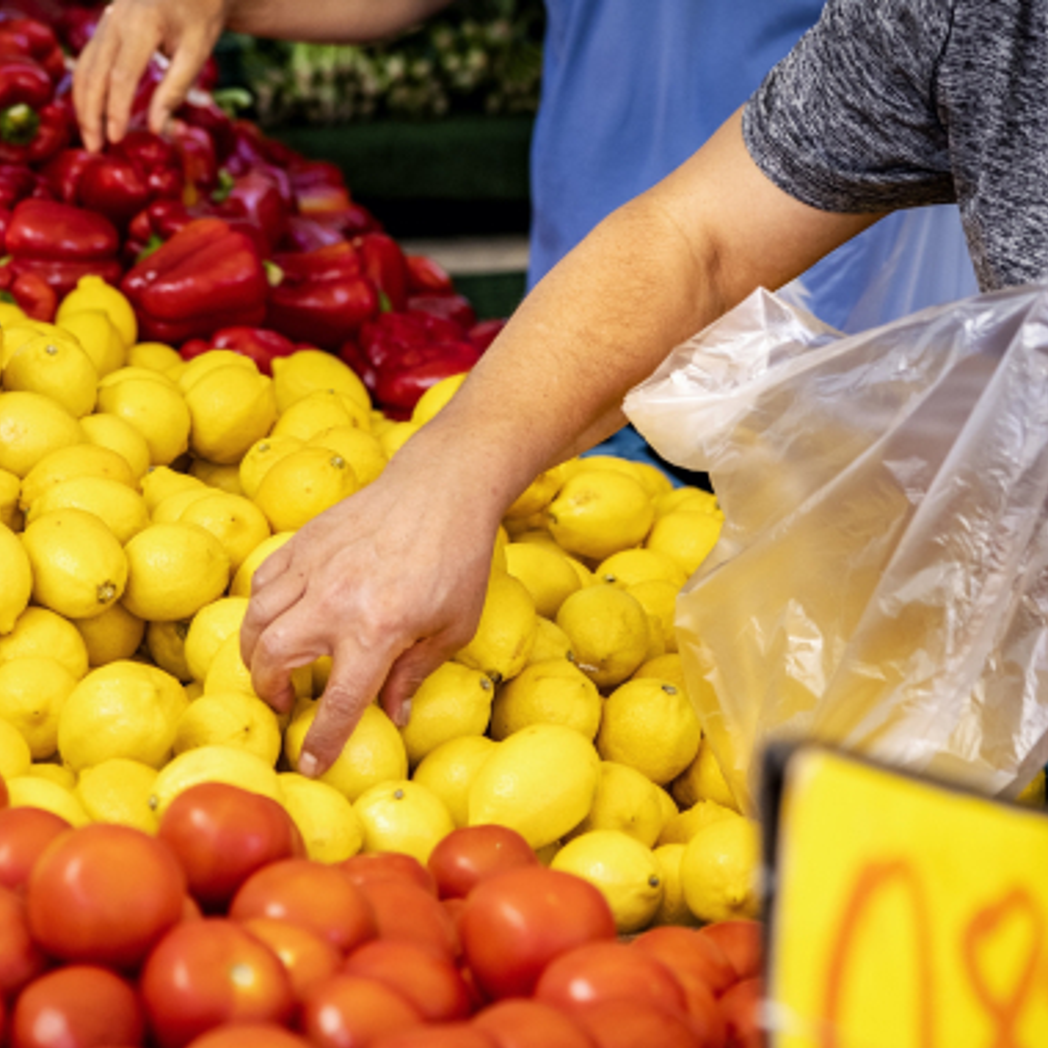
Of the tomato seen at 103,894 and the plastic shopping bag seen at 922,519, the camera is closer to the tomato.
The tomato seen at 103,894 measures 6 centimeters across.
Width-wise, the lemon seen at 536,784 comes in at 6 centimeters.
